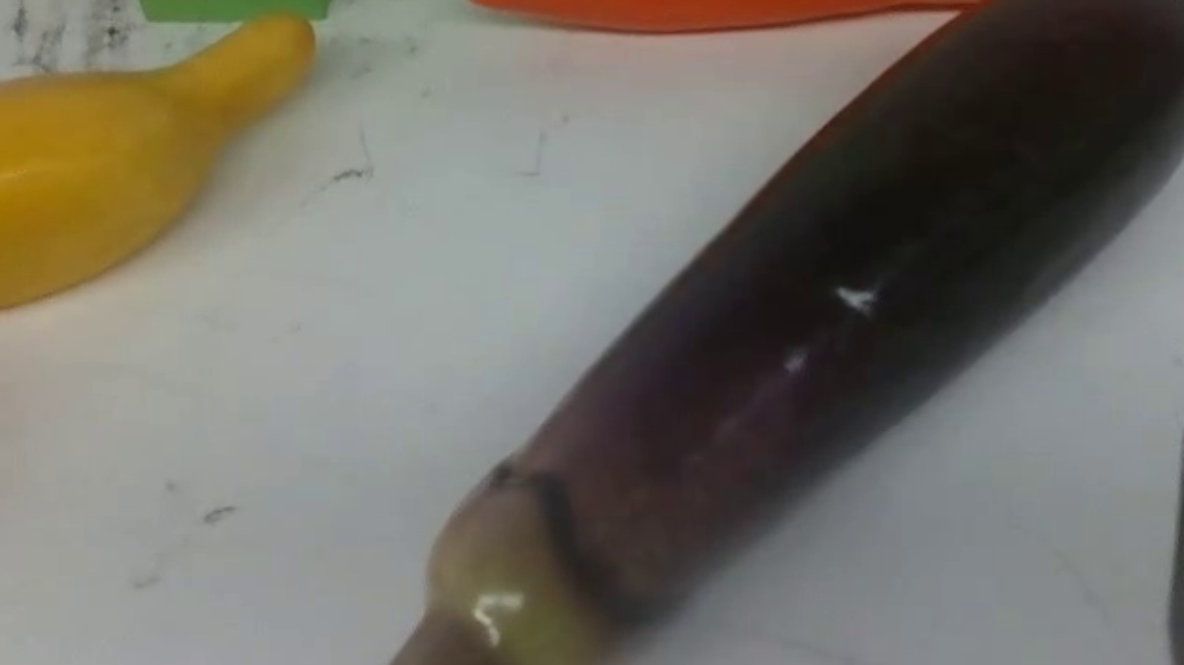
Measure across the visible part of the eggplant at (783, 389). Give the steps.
Actual size ≈ 3.6 cm
Edge pixels: (681, 271), (846, 462)
Apparent size = sqrt((846 - 681)^2 + (462 - 271)^2) = 252 px
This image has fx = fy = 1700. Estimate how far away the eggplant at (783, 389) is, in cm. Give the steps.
Depth = focal length * actual size / apparent size = 1700 * 3.6 / 252 = 24.3 cm
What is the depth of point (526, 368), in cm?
27.4
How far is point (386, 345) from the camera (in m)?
0.278
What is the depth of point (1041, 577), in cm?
24.5
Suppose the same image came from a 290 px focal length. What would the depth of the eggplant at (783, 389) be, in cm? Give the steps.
Depth = focal length * actual size / apparent size = 290 * 3.6 / 252 = 4.1 cm
